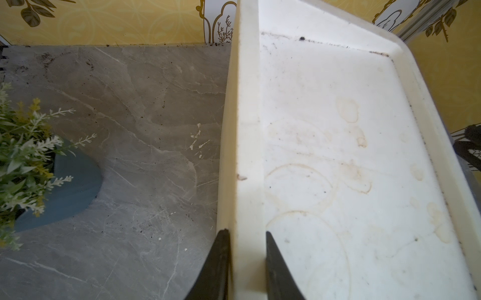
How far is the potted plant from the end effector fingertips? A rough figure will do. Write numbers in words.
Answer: nine inches
